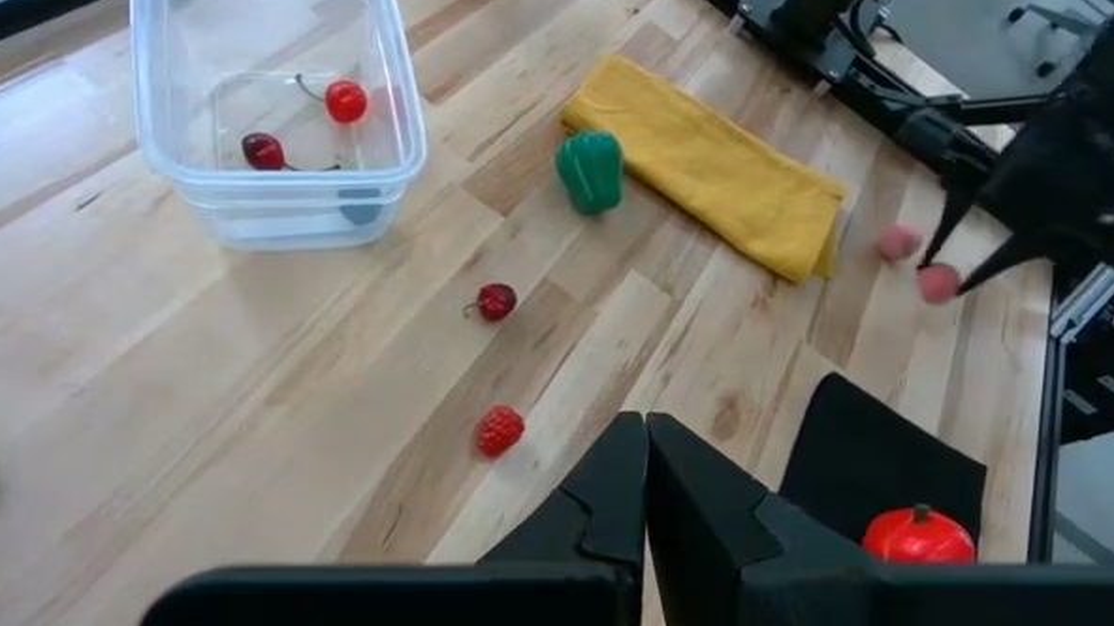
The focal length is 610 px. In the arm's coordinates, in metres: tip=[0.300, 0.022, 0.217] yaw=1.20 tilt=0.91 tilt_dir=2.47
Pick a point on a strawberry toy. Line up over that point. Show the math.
Strawberry toy: at (501, 427)
Where the gripper would land: (453, 590)
Gap right in the image ≈ 0.014 m
Gap up in the image ≈ 0.080 m
Image right, in the arm's axes = (cos(yaw), sin(yaw)) = (cos(1.20), sin(1.20)) = (0.362, 0.932)
Image up, in the arm's axes = (-sin(yaw), cos(yaw)) = (-0.932, 0.362)
Move = gap right * image right + gap up * image up = 0.014 * (0.362, 0.932) + 0.080 * (-0.932, 0.362) = (-0.069, 0.042) m
New position = tip + move = (0.300, 0.022) + (-0.069, 0.042) = (0.231, 0.064) m
Distance to move = sqrt((-0.069)^2 + 0.042^2) = 0.081 m
Lined up already (within 0.02 m)? 0.081 >= 0.02, so no
